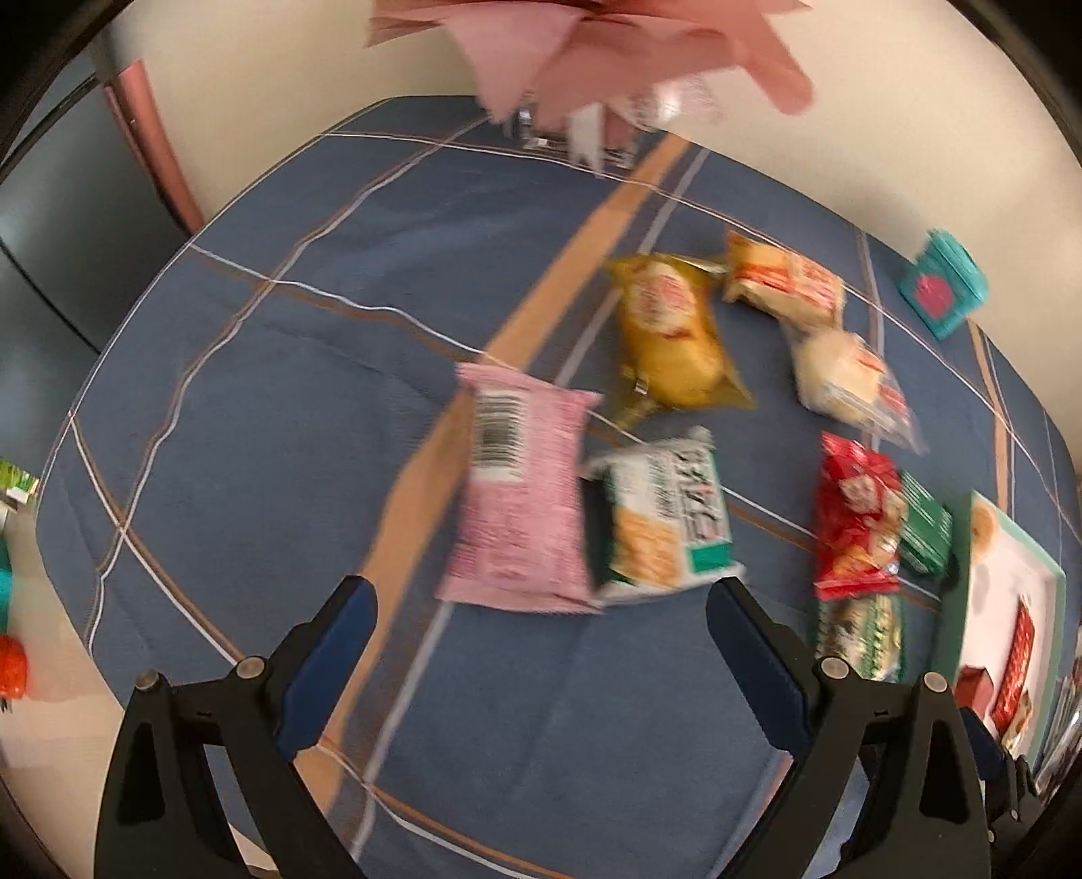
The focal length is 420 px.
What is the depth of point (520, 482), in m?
0.15
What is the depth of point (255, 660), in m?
0.06
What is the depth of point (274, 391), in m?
0.20
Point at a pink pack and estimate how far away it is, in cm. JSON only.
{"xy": [516, 556], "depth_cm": 15.0}
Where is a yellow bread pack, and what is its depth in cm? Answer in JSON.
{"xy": [677, 364], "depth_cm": 17.5}
